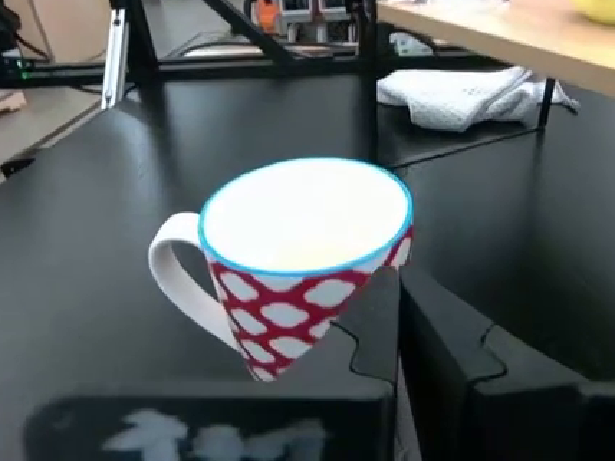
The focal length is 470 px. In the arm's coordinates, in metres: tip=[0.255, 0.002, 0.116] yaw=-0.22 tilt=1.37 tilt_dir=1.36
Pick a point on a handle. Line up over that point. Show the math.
Handle: at (183, 290)
Going straight down, the gripper lands: below the picture
Error right in the picture ≈ -0.096 m
Error up in the picture ≈ 0.086 m
Picture right, in the arm's axes = (cos(yaw), sin(yaw)) = (cos(-0.22), sin(-0.22)) = (0.976, -0.218)
Picture up, in the arm's axes = (-sin(yaw), cos(yaw)) = (0.218, 0.976)
Move = error right × picture right + error up × picture up = -0.096 × (0.976, -0.218) + 0.086 × (0.218, 0.976) = (-0.075, 0.105) m
Goal = tip + move = (0.255, 0.002) + (-0.075, 0.105) = (0.180, 0.107) m
Length of the move = √((-0.075)² + 0.105²) = 0.129 m
Already lined up (within 0.02 m)? 0.129 ≥ 0.02, so no
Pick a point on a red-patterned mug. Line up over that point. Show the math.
Red-patterned mug: at (301, 226)
Going straight down, the gripper lands: below the picture
Error right in the picture ≈ -0.033 m
Error up in the picture ≈ 0.074 m
Picture right, in the arm's axes = (cos(yaw), sin(yaw)) = (cos(-0.22), sin(-0.22)) = (0.976, -0.218)
Picture up, in the arm's axes = (-sin(yaw), cos(yaw)) = (0.218, 0.976)
Move = error right × picture right + error up × picture up = -0.033 × (0.976, -0.218) + 0.074 × (0.218, 0.976) = (-0.016, 0.079) m
Goal = tip + move = (0.255, 0.002) + (-0.016, 0.079) = (0.239, 0.081) m
Length of the move = √((-0.016)² + 0.079²) = 0.081 m
Already lined up (within 0.02 m)? 0.081 ≥ 0.02, so no
